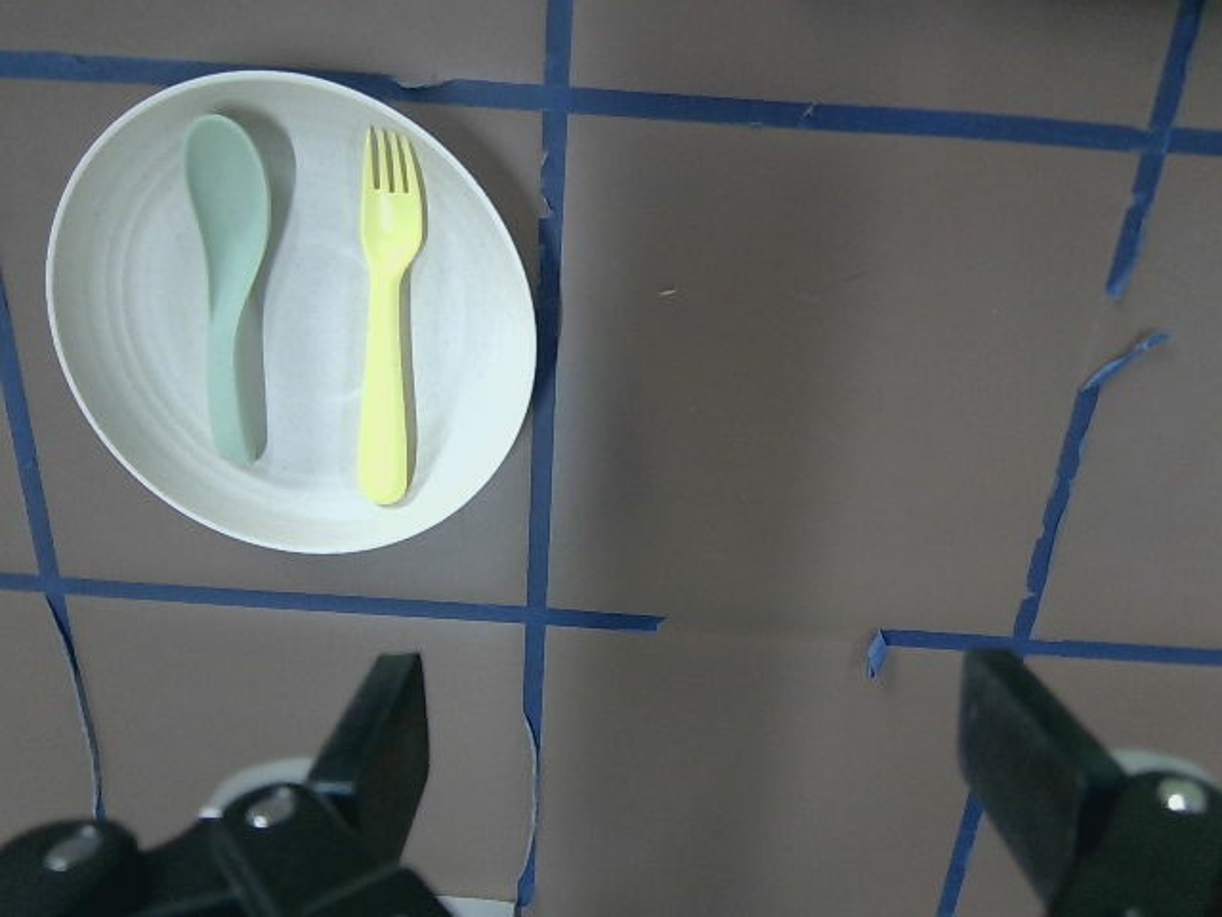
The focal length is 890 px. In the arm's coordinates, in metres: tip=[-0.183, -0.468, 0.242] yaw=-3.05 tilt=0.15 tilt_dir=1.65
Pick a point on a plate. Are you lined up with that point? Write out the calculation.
Plate: at (125, 256)
Where the gripper would land: (665, 348)
Offset right in the picture ~ -0.227 m
Offset up in the picture ~ 0.043 m
Picture right, in the arm's axes = (cos(yaw), sin(yaw)) = (cos(-3.05), sin(-3.05)) = (-0.996, -0.091)
Picture up, in the arm's axes = (-sin(yaw), cos(yaw)) = (0.091, -0.996)
Move = offset right * picture right + offset up * picture up = -0.227 * (-0.996, -0.091) + 0.043 * (0.091, -0.996) = (0.230, -0.022) m
New position = tip + move = (-0.183, -0.468) + (0.230, -0.022) = (0.047, -0.490) m
Length of the move = sqrt(0.230**2 + (-0.022)**2) = 0.231 m
Lined up (within 0.02 m)? 0.231 >= 0.02, so no
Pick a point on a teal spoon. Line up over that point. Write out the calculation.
Teal spoon: at (226, 180)
Where the gripper would land: (665, 348)
Offset right in the picture ~ -0.176 m
Offset up in the picture ~ 0.073 m
Picture right, in the arm's axes = (cos(yaw), sin(yaw)) = (cos(-3.05), sin(-3.05)) = (-0.996, -0.091)
Picture up, in the arm's axes = (-sin(yaw), cos(yaw)) = (0.091, -0.996)
Move = offset right * picture right + offset up * picture up = -0.176 * (-0.996, -0.091) + 0.073 * (0.091, -0.996) = (0.182, -0.057) m
New position = tip + move = (-0.183, -0.468) + (0.182, -0.057) = (-0.001, -0.525) m
Length of the move = sqrt(0.182**2 + (-0.057)**2) = 0.191 m
Lined up before moving (within 0.02 m)? 0.191 >= 0.02, so no
